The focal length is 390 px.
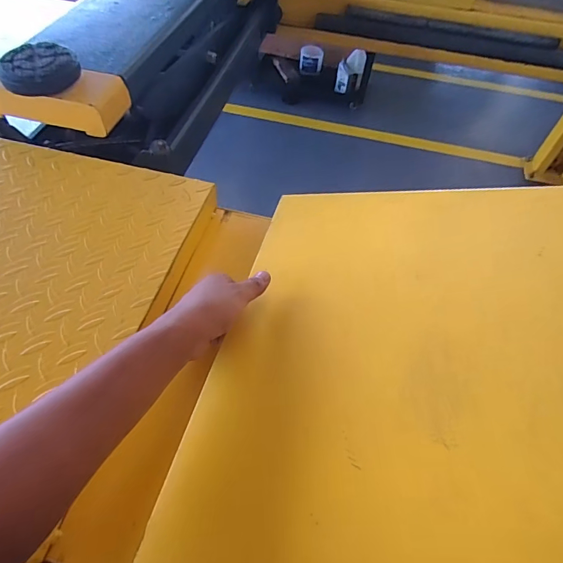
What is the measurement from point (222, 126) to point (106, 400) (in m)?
1.879

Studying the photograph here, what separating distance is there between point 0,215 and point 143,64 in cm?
37.2

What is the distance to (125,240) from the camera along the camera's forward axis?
1.686 ft

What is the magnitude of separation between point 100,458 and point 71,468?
0.023 metres

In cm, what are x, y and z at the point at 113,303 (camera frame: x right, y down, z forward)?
(-19.7, 2.6, 45.5)

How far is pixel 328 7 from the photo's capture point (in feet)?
4.046

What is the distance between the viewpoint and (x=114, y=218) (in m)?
0.534

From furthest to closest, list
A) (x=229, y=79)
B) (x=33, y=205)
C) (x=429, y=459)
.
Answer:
(x=229, y=79), (x=33, y=205), (x=429, y=459)

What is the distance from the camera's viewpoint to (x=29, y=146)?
61.3 centimetres

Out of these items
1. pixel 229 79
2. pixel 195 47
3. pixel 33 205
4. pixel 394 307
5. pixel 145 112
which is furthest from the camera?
pixel 229 79

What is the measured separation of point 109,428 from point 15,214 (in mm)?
372

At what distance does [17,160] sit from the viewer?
0.589m

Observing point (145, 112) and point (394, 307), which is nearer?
point (394, 307)

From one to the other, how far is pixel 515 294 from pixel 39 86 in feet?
2.256

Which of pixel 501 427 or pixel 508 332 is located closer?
pixel 501 427

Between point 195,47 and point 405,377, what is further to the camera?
point 195,47

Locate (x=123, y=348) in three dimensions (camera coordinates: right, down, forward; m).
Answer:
(-0.130, 0.056, 0.318)

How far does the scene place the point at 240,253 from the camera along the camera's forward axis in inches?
23.32

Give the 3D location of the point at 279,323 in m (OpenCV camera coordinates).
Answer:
(-0.003, 0.047, 0.431)

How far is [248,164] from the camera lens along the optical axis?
2119 mm

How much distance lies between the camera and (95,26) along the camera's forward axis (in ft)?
2.410

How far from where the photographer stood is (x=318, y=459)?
328 millimetres

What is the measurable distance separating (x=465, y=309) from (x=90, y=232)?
46.1 centimetres
